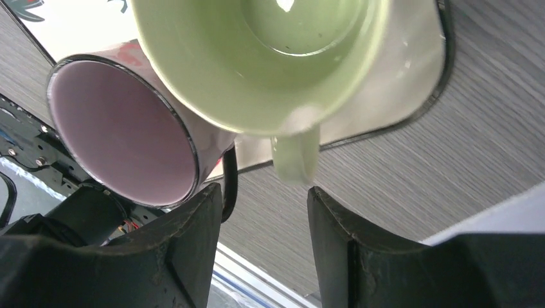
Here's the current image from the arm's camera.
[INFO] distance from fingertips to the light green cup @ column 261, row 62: 71 millimeters
